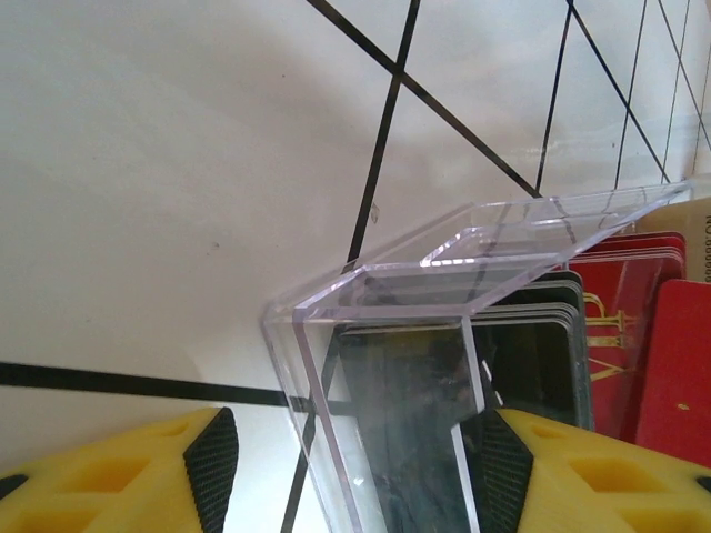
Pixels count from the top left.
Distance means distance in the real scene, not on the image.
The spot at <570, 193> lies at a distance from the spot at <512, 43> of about 8.5 centimetres.
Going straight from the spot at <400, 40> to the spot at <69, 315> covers 11.5 centimetres.
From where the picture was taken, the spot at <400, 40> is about 13.2 centimetres away.
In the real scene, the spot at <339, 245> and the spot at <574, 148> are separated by 16.7 centimetres, point to point.
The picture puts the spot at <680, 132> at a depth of 37.5 centimetres.
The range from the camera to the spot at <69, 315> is 7.9 centimetres.
